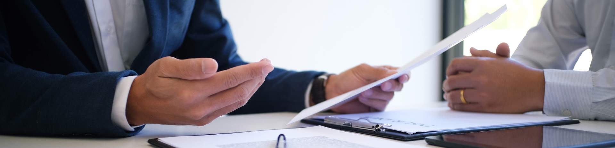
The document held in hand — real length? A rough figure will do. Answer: 0.29m
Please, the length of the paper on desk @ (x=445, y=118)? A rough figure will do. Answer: 0.31m
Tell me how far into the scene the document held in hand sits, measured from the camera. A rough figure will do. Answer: 0.59m
